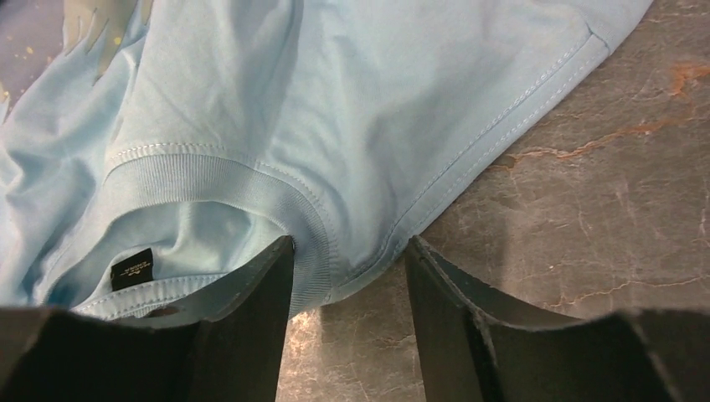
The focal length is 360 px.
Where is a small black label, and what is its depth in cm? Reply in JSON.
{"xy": [131, 268], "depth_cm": 14.9}
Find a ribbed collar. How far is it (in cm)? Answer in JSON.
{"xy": [208, 176], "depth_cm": 14.3}
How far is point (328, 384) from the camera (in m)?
0.16
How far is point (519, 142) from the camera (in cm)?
14.4
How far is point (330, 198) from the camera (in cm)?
14.7
